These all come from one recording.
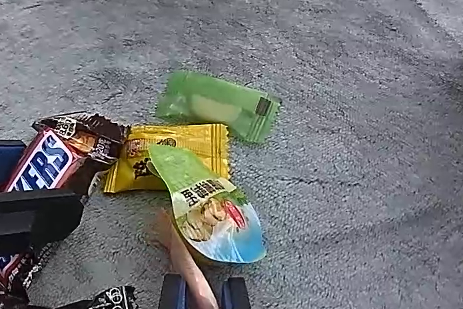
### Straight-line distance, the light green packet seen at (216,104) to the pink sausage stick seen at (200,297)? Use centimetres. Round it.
8 cm.

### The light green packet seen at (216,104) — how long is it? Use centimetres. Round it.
5 cm.

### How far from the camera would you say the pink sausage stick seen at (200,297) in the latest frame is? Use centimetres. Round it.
12 cm.

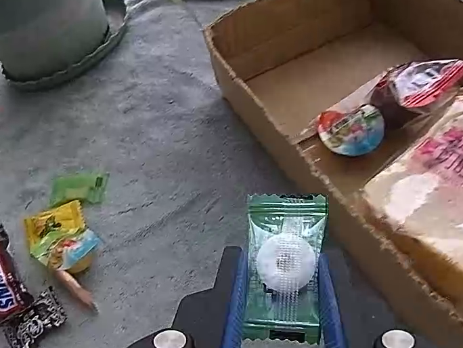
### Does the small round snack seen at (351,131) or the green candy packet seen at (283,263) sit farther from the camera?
The small round snack.

